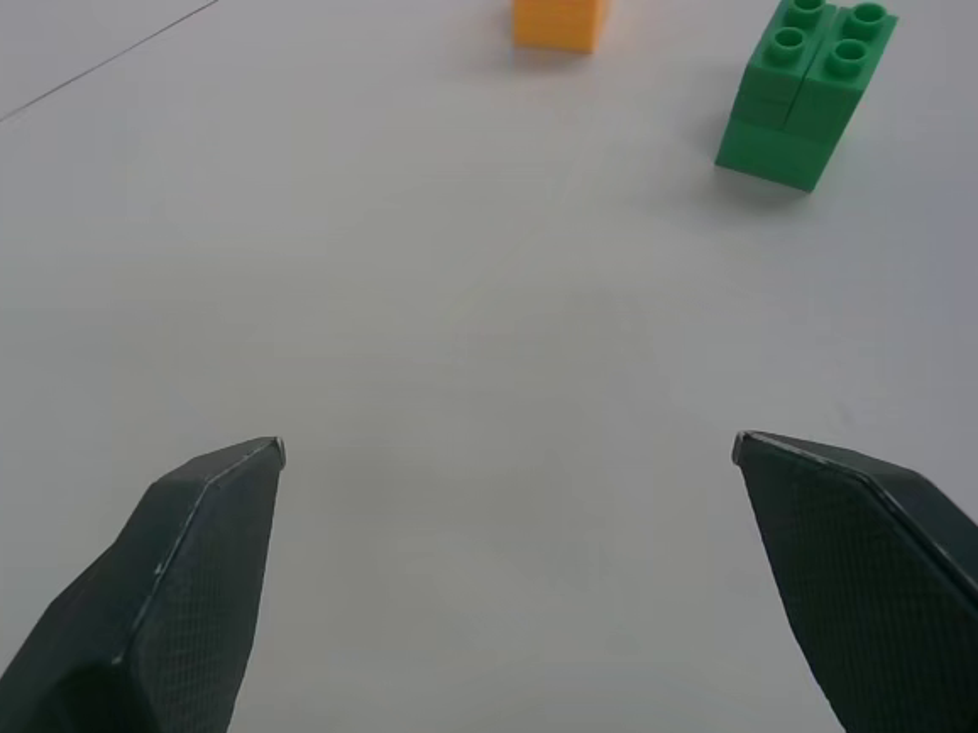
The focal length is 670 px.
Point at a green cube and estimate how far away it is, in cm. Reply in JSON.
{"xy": [807, 92], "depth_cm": 17.9}
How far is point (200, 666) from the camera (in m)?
0.067
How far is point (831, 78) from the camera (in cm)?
17.6
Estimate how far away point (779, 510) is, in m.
0.088
